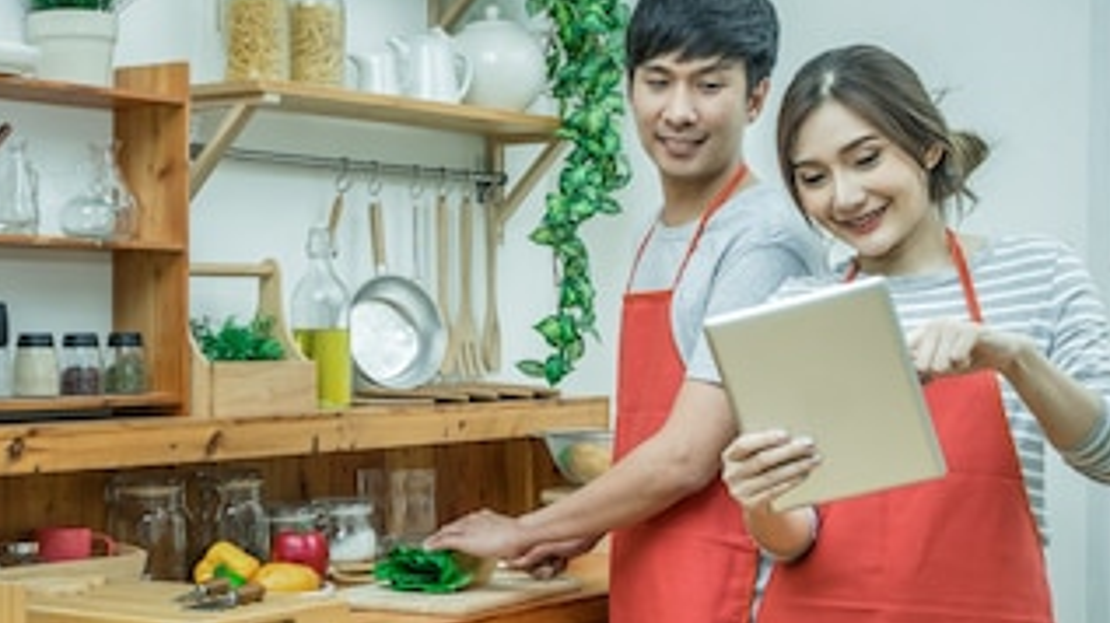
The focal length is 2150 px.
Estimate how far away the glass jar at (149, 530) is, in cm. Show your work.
Edges: (154, 478), (154, 580)
True size ≈ 15.5 cm
Apparent size = 580 - 478 = 102 px
Distance = focal length × true size / apparent size = 2150 × 15.5 / 102 = 326.7 cm
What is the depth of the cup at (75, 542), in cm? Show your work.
Edges: (36, 547), (113, 540)
True size ≈ 11.0 cm
Apparent size = √((113 - 36)² + (547 - 540)²) = 77 px
Distance = focal length × true size / apparent size = 2150 × 11.0 / 77 = 307.1 cm
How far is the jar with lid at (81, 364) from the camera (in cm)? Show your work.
Edges: (81, 332), (81, 396)
True size ≈ 9.3 cm
Apparent size = 396 - 332 = 64 px
Distance = focal length × true size / apparent size = 2150 × 9.3 / 64 = 312.4 cm
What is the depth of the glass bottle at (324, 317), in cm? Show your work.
Edges: (319, 226), (325, 409)
True size ≈ 30.4 cm
Apparent size = √((325 - 319)² + (409 - 226)²) = 183 px
Distance = focal length × true size / apparent size = 2150 × 30.4 / 183 = 357.2 cm
